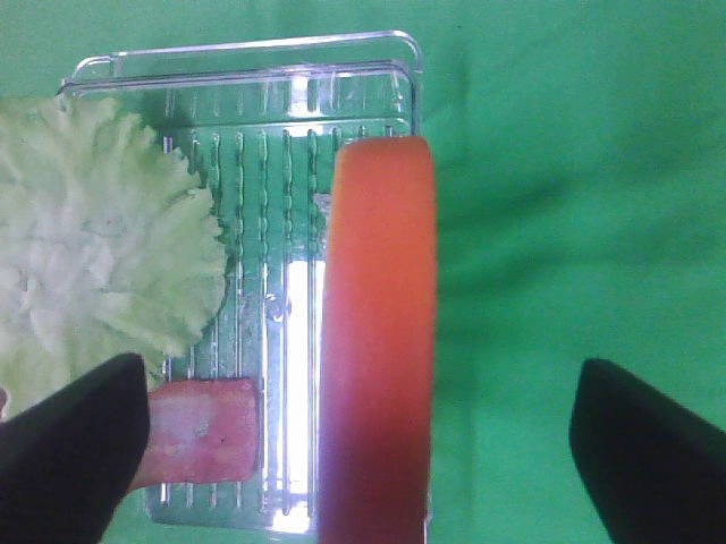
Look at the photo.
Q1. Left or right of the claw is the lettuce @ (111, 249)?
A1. Left

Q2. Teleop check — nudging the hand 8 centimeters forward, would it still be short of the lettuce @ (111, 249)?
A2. Yes

